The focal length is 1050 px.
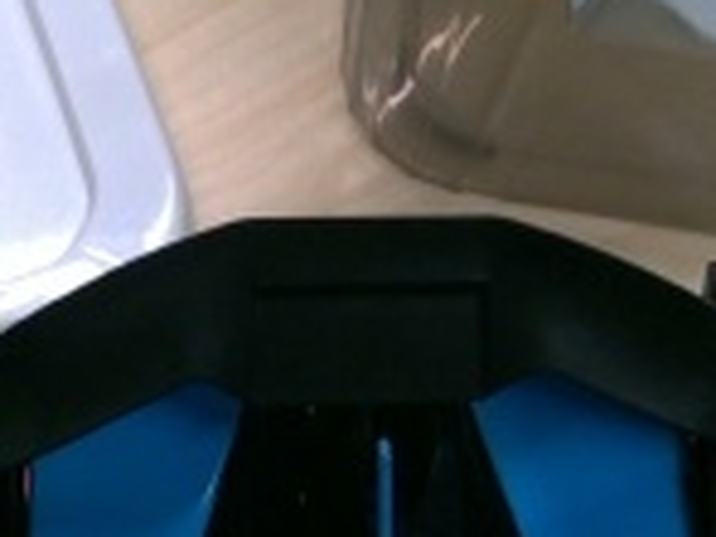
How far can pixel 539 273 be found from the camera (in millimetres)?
74

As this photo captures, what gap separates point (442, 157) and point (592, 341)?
0.459 ft

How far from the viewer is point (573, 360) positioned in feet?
0.247

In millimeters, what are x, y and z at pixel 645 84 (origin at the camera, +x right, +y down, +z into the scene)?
(46, -30, 176)

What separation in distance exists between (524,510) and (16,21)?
18.2 cm

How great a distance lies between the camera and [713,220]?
0.224 metres

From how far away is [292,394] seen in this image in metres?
0.073

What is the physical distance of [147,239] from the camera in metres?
0.207

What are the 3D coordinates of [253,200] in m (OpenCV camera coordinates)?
(-0.022, -0.014, 0.217)

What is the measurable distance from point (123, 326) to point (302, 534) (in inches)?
0.90

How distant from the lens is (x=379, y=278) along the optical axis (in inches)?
2.87

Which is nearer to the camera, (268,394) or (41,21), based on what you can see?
(268,394)

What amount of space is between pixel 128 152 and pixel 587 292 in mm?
157

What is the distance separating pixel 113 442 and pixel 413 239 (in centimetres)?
2.6

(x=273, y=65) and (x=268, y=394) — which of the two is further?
(x=273, y=65)

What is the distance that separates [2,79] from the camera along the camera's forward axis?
0.217 metres

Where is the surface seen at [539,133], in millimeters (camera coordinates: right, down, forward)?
(32, -25, 196)

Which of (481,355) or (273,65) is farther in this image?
(273,65)

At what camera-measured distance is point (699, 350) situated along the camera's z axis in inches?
3.05

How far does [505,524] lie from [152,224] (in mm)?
141

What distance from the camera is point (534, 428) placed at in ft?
0.263
